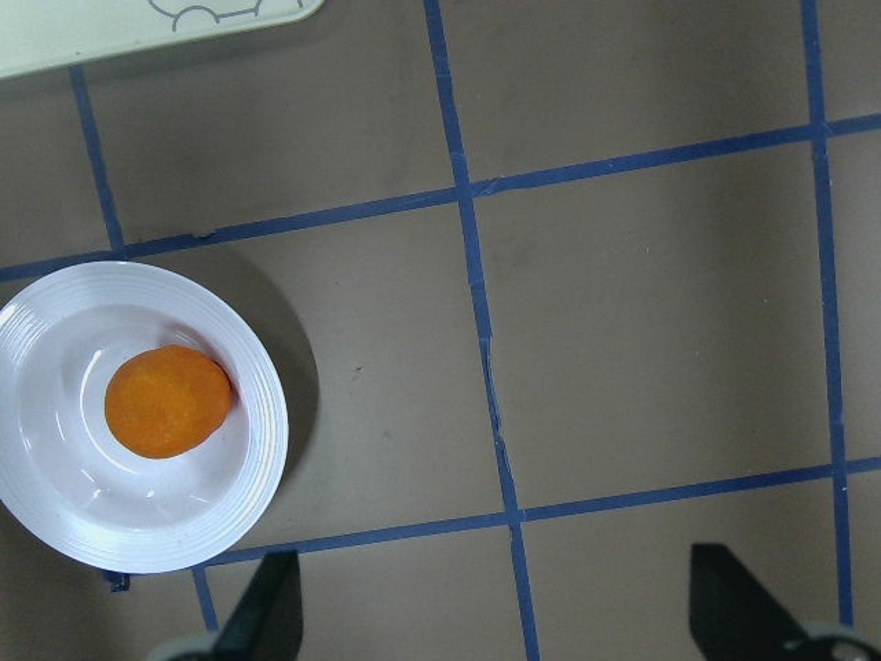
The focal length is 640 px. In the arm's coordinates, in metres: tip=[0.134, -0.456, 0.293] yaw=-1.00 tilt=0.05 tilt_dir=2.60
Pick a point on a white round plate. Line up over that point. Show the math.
White round plate: at (120, 510)
Going straight down, the gripper lands at: (479, 364)
Offset right in the picture: about -0.263 m
Offset up in the picture: about -0.104 m
Picture right, in the arm's axes = (cos(yaw), sin(yaw)) = (cos(-1.00), sin(-1.00)) = (0.540, -0.841)
Picture up, in the arm's axes = (-sin(yaw), cos(yaw)) = (0.841, 0.540)
Move = offset right * picture right + offset up * picture up = -0.263 * (0.540, -0.841) + (-0.104) * (0.841, 0.540) = (-0.229, 0.165) m
Goal = tip + move = (0.134, -0.456) + (-0.229, 0.165) = (-0.095, -0.291) m
Distance to move = sqrt((-0.229)^2 + 0.165^2) = 0.282 m
Lined up to begin with (within 0.02 m)? 0.282 >= 0.02, so no
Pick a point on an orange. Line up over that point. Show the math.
Orange: at (170, 395)
Going straight down, the gripper lands at: (479, 364)
Offset right in the picture: about -0.193 m
Offset up in the picture: about -0.006 m
Picture right, in the arm's axes = (cos(yaw), sin(yaw)) = (cos(-1.00), sin(-1.00)) = (0.540, -0.841)
Picture up, in the arm's axes = (-sin(yaw), cos(yaw)) = (0.841, 0.540)
Move = offset right * picture right + offset up * picture up = -0.193 * (0.540, -0.841) + (-0.006) * (0.841, 0.540) = (-0.109, 0.159) m
Goal = tip + move = (0.134, -0.456) + (-0.109, 0.159) = (0.025, -0.297) m
Distance to move = sqrt((-0.109)^2 + 0.159^2) = 0.193 m
Lined up to begin with (within 0.02 m)? 0.193 >= 0.02, so no
